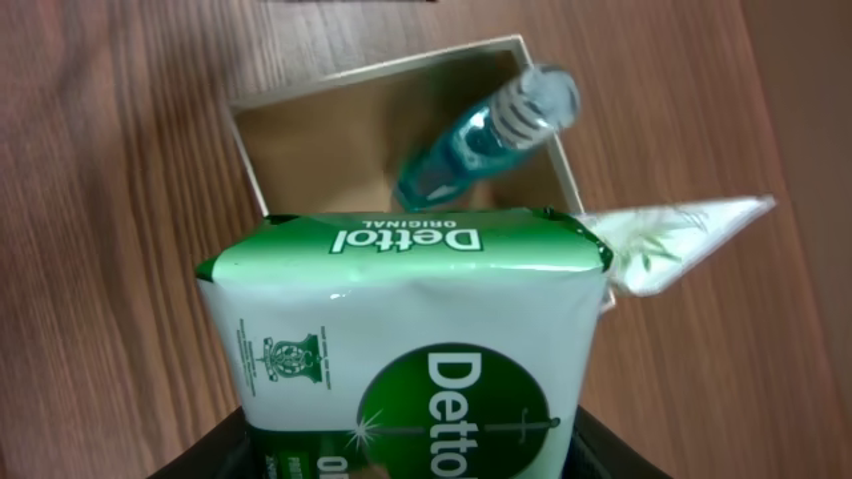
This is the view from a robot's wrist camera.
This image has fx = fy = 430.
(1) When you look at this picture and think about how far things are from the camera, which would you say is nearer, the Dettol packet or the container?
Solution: Comparing how far the Dettol packet and the container are from the camera, the nearer is the Dettol packet.
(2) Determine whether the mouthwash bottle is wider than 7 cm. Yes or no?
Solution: no
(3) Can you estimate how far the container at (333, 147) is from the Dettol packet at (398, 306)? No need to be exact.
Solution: The straight-line distance between the Dettol packet and the container is 30 cm.
